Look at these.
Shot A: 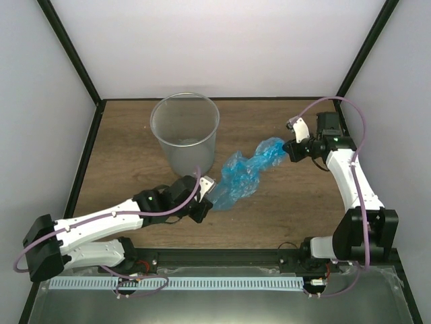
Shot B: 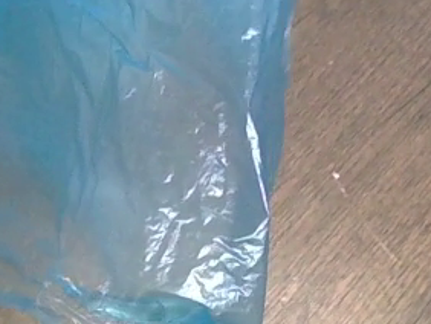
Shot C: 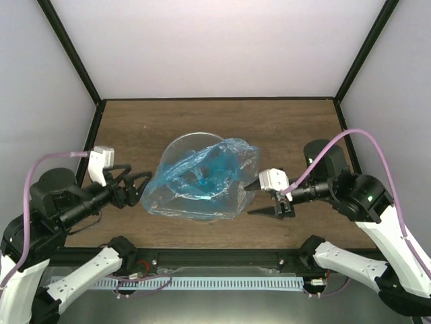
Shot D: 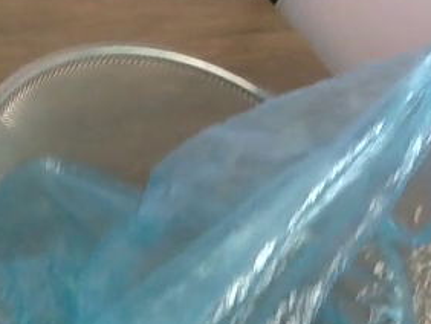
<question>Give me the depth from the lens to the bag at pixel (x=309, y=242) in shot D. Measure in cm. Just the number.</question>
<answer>21.5</answer>
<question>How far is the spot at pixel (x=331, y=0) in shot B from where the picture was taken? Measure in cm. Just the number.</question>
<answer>27.8</answer>
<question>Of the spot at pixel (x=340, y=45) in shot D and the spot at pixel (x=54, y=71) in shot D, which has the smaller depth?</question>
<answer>spot at pixel (x=54, y=71) in shot D</answer>
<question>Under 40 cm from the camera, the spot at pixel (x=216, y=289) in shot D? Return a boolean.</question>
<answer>true</answer>
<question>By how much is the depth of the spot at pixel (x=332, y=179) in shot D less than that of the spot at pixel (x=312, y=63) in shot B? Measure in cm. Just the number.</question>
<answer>5.0</answer>
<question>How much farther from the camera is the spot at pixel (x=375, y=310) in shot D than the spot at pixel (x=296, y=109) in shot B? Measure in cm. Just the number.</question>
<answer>4.7</answer>
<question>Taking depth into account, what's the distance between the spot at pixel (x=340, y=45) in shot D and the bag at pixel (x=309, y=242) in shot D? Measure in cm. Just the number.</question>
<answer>87.3</answer>
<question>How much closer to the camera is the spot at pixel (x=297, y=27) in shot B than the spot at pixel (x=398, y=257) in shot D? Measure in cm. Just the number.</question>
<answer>6.5</answer>
